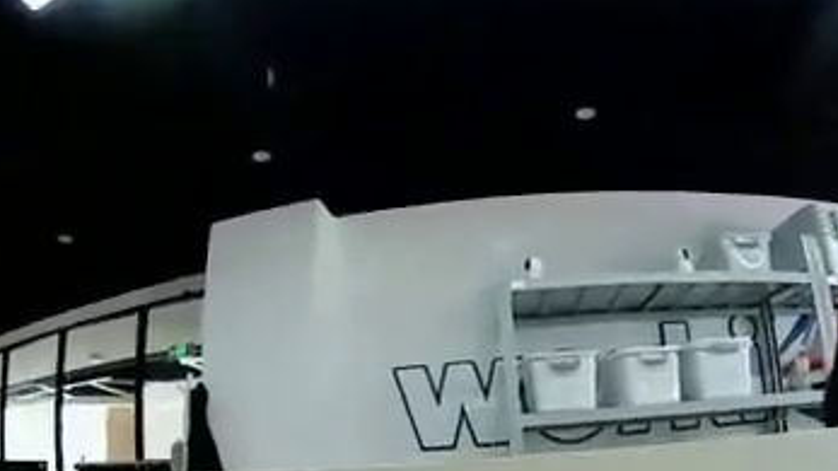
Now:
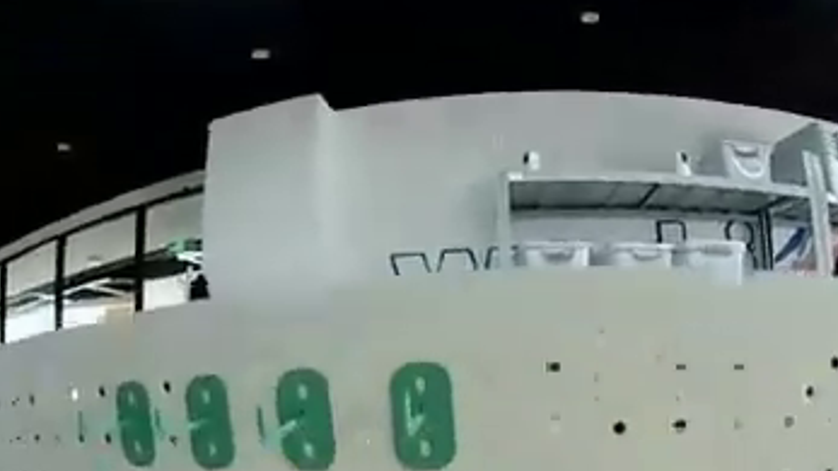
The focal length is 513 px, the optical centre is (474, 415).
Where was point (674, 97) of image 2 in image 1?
[670, 192]
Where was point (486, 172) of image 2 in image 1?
[487, 280]
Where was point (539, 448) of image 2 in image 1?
out of view
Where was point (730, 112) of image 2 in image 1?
[727, 202]
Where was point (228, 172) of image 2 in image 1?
[228, 278]
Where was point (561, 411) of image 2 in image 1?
out of view
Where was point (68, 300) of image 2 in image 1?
[69, 395]
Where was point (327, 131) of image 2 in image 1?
[328, 239]
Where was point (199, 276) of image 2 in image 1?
[199, 384]
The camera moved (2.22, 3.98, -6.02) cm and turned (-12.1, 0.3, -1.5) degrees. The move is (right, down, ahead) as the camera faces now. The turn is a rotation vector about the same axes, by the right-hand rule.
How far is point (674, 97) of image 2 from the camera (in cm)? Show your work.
In image 1: (670, 192)
Lens distortion: too large to triangulate
Estimated depth ≈ 237.3 cm
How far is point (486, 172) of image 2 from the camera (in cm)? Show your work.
In image 1: (487, 280)
Lens distortion: too large to triangulate
Estimated depth ≈ 251.0 cm
